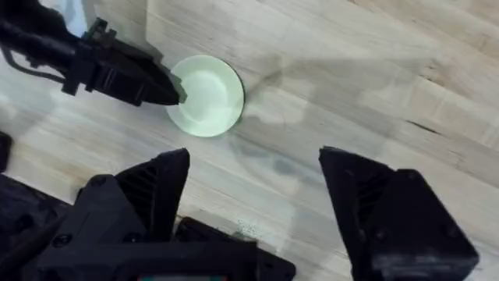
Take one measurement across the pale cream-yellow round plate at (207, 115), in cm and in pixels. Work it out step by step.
Real size ≈ 11.1 cm
Edge pixels: (201, 135), (211, 57)
Size in pixels = √((211 - 201)² + (135 - 57)²) = 79 px
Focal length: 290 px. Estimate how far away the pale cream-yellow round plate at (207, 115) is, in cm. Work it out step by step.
Distance = focal length · real size / size in pixels = 290 · 11.1 / 79 = 40.7 cm
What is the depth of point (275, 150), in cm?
41.9
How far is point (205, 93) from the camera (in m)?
0.404
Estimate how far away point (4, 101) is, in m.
0.439
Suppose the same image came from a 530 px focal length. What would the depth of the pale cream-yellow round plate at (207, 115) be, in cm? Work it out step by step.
Distance = focal length · real size / size in pixels = 530 · 11.1 / 79 = 74.5 cm
